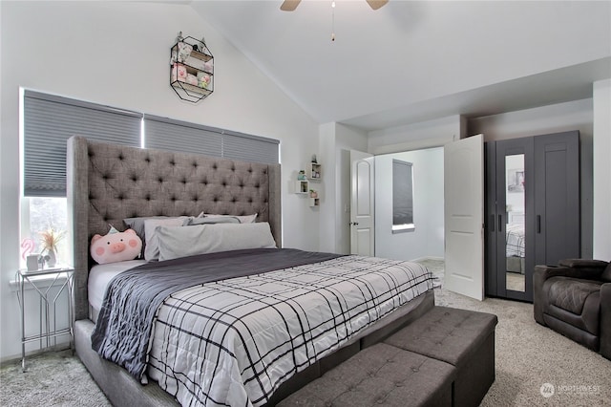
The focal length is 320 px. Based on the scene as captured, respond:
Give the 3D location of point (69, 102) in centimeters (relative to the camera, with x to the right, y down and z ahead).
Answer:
(-185, -79, 249)

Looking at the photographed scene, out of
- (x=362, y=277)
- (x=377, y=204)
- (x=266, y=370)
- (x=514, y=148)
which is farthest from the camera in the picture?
(x=377, y=204)

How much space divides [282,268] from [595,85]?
343 cm

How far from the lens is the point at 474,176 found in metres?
3.76

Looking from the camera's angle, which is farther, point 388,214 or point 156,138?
point 388,214

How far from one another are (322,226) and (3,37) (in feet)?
12.0

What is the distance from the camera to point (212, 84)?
339 cm

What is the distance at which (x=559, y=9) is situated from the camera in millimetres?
2357

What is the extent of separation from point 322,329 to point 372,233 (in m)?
3.66

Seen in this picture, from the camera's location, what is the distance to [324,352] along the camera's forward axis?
1.35 metres

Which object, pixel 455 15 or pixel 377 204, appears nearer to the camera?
pixel 455 15

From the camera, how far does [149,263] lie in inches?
87.1

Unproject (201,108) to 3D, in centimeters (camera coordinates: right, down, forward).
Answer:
(-108, -99, 333)

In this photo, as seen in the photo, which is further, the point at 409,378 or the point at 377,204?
the point at 377,204

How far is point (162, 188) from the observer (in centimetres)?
294

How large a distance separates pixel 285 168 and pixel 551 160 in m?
3.00

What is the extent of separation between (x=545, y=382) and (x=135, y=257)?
9.64 feet

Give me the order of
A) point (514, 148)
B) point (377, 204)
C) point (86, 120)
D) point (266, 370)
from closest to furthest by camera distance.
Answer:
point (266, 370) < point (86, 120) < point (514, 148) < point (377, 204)

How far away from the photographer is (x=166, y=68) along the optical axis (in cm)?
304

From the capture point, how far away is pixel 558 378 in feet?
6.53

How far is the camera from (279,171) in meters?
3.78

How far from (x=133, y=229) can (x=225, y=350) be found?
1987mm

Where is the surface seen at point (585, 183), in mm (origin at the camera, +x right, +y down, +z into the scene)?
(3051, -213, 3461)
